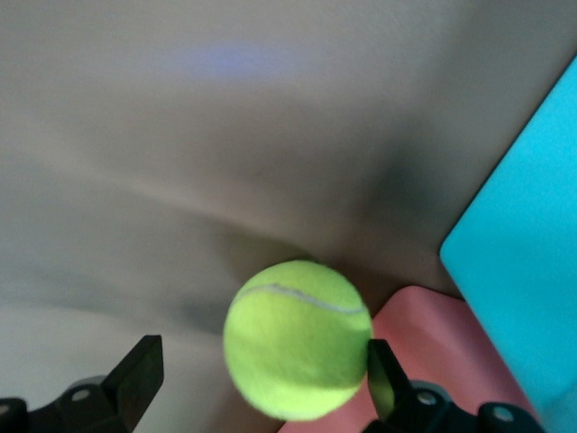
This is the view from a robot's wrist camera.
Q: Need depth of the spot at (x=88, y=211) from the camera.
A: 127 millimeters.
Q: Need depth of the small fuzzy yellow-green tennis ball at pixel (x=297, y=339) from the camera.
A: 131 millimeters.
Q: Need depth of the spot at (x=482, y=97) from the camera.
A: 129 millimeters.
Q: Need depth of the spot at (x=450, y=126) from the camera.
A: 133 millimeters.
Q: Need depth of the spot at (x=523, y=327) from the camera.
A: 120 millimeters.
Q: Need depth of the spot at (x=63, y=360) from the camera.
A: 164 millimeters.
